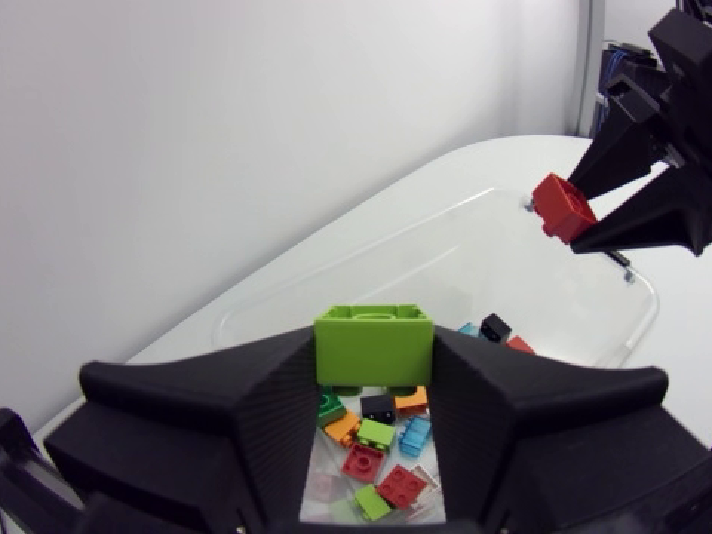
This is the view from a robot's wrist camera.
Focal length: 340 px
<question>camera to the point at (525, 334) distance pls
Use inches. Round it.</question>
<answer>13 in</answer>
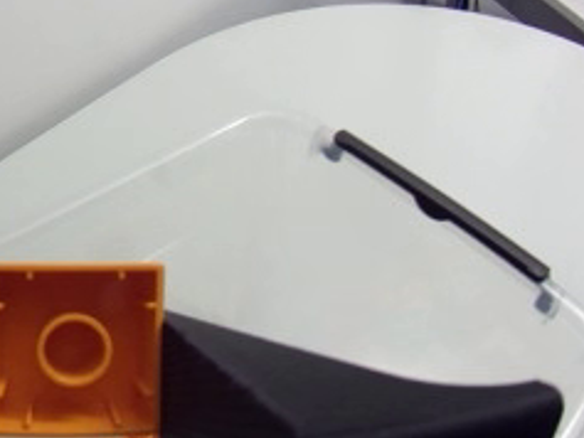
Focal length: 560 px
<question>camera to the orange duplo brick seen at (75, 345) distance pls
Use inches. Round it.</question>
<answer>4 in</answer>
